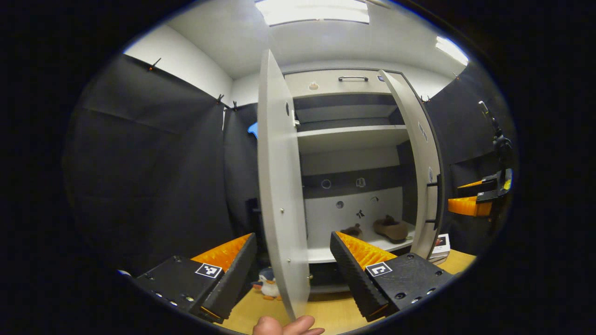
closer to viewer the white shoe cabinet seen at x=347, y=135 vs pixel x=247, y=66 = white shoe cabinet seen at x=347, y=135
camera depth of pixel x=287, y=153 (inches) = 11.2
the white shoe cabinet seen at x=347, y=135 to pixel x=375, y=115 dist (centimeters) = 34.0
